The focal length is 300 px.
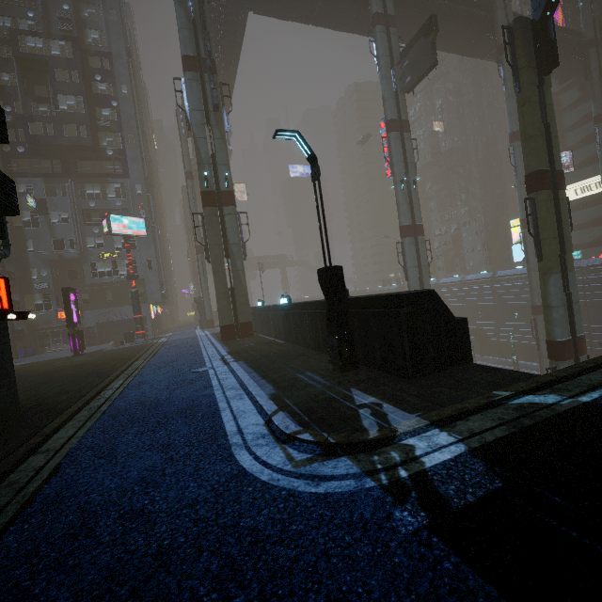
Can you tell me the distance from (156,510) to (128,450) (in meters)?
2.21

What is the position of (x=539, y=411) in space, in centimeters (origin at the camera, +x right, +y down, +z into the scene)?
(365, 169, 461)

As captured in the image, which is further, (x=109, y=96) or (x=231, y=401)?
(x=109, y=96)

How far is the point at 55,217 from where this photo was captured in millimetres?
33281

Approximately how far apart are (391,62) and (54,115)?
35504 mm

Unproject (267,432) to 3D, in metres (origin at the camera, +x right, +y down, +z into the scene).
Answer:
(-0.59, 2.30, 5.28)

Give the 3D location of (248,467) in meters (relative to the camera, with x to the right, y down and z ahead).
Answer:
(-0.72, 2.31, 4.16)

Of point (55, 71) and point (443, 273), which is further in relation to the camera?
point (443, 273)

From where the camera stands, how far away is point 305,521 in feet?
9.93

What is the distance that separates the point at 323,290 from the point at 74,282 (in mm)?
38911

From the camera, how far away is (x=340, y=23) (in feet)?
99.7

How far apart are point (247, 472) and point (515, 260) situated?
38.5 metres

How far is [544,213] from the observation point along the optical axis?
51.6 ft

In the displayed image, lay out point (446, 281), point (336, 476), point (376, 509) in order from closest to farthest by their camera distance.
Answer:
point (376, 509)
point (336, 476)
point (446, 281)

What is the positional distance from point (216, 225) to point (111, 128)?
2721cm

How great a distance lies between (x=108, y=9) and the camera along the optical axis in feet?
117

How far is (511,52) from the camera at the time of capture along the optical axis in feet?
52.1

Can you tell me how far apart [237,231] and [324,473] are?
18.7 metres

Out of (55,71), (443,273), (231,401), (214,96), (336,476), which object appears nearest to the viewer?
(336,476)

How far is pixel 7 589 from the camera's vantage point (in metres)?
2.71

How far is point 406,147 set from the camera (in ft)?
84.9

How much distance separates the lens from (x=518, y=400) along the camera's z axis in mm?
5172

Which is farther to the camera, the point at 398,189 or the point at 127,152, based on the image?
the point at 127,152
